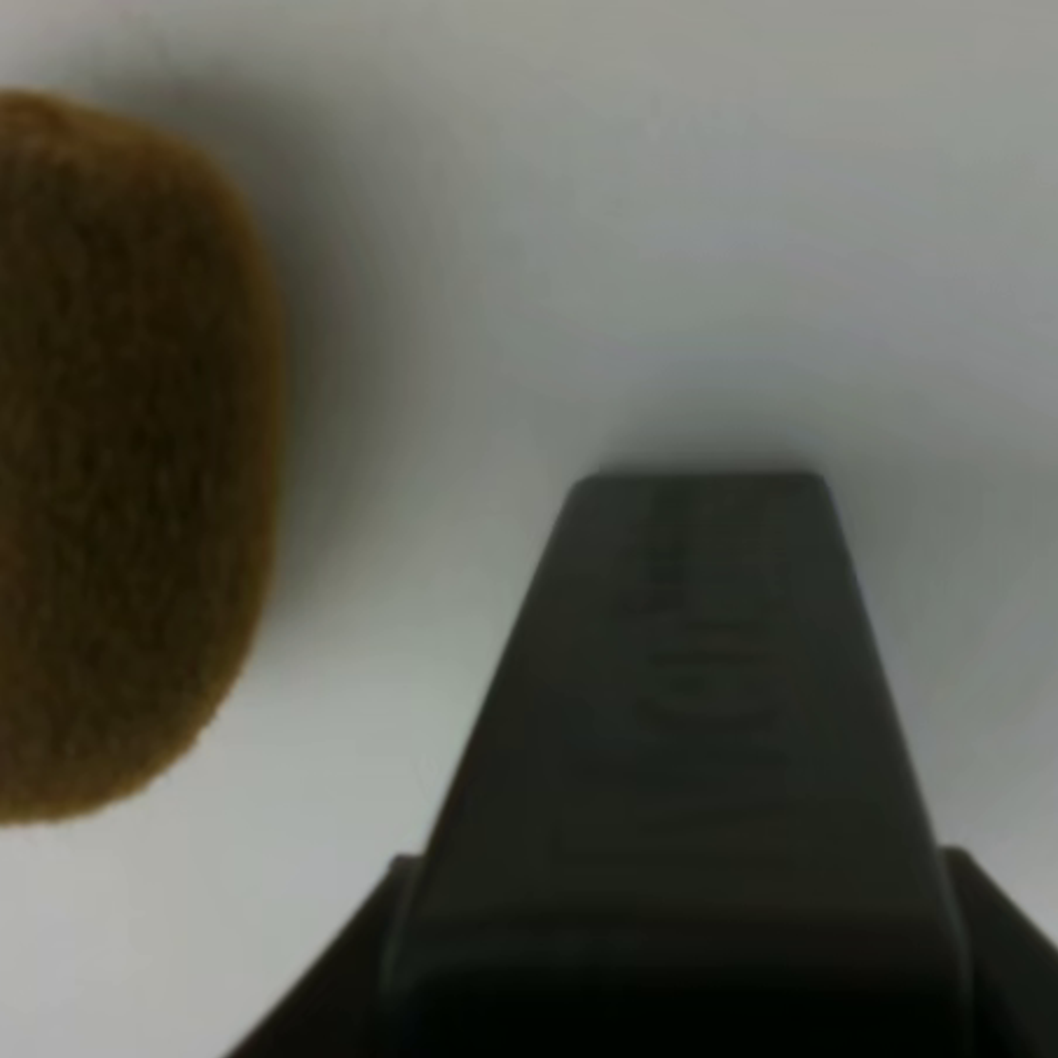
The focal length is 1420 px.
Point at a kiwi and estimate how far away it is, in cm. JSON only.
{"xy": [52, 445], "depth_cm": 13.2}
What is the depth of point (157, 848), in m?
0.202
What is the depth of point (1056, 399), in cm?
18.4
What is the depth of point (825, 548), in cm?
15.3
